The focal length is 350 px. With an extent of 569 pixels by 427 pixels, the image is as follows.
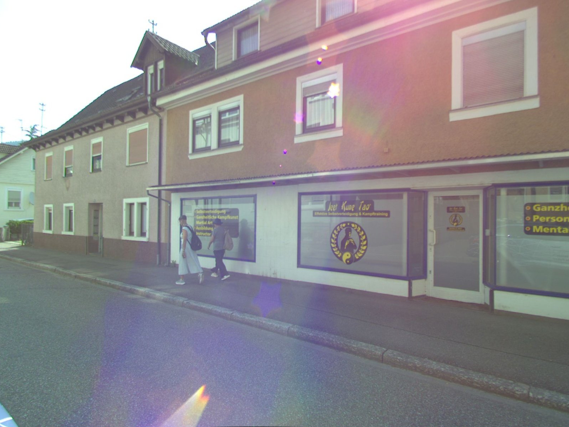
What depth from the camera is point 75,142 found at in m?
15.8

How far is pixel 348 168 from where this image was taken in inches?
300

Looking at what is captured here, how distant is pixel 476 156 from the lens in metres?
5.56

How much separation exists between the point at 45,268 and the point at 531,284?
13590 mm

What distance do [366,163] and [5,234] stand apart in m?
26.7

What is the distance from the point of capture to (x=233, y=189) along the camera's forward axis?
9.58 m

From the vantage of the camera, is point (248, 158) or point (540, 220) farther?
point (248, 158)

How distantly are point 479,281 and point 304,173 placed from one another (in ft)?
12.4

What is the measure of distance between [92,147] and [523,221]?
50.0ft

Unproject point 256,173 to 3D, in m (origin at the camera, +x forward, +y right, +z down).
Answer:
(9.16, -0.74, -1.01)

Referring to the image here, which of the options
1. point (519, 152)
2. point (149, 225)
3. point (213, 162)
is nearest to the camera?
point (519, 152)

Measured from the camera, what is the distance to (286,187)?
857 cm

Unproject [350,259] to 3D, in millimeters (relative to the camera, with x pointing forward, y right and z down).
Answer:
(7601, 1383, 938)

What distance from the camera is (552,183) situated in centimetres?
571

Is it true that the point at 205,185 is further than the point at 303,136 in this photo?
Yes

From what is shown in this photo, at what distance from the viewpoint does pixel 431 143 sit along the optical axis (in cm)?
672

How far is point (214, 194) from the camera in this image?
1003 cm

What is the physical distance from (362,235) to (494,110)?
3.12 metres

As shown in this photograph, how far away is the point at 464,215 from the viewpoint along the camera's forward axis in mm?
6893

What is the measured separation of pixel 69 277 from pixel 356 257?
872 centimetres

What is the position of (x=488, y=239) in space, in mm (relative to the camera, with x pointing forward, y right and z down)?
(6577, 3586, 450)

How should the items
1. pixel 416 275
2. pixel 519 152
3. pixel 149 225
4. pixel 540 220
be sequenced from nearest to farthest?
pixel 519 152 → pixel 540 220 → pixel 416 275 → pixel 149 225

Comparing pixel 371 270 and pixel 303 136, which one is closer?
pixel 371 270
